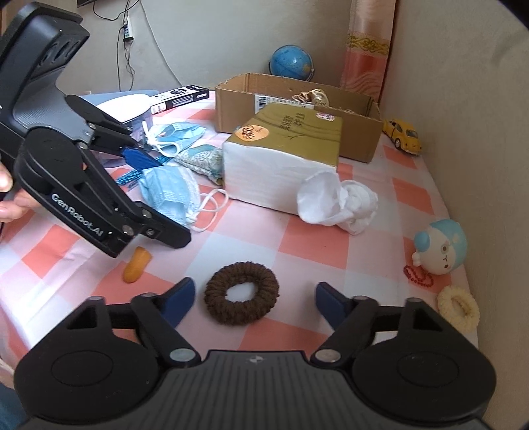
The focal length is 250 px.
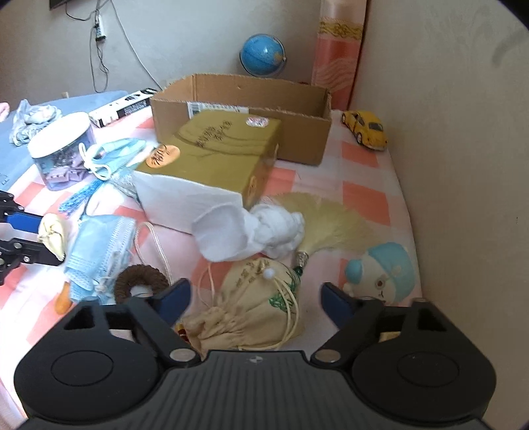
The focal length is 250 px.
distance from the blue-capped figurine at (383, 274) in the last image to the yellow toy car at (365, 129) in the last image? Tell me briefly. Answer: Somewhere around 0.273 m.
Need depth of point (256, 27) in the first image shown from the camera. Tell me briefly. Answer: Roughly 0.968 m.
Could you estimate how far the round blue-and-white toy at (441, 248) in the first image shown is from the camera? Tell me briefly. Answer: The round blue-and-white toy at (441, 248) in the first image shown sits about 0.154 m away.
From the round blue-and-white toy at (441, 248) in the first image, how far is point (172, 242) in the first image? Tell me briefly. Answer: Straight line: 0.208 m.
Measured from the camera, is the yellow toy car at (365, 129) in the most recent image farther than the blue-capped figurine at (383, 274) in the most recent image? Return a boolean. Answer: true
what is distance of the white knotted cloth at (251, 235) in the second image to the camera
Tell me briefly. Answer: 0.156 m, roughly.
